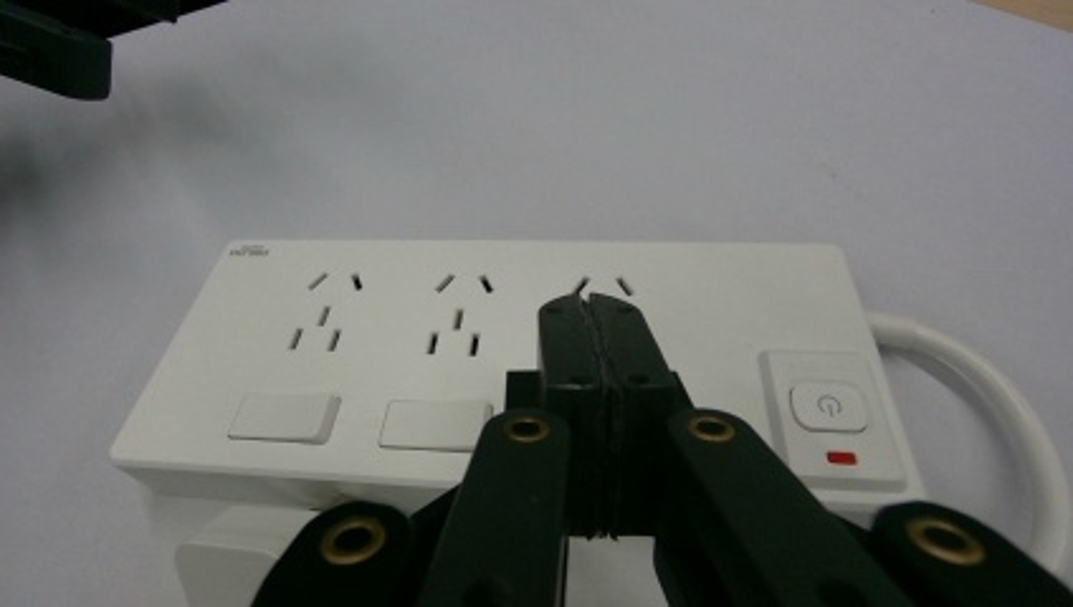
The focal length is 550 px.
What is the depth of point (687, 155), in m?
0.24
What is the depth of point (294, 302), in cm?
17.7
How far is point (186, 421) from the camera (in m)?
0.15
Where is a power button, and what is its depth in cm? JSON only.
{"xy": [828, 408], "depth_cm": 13.9}
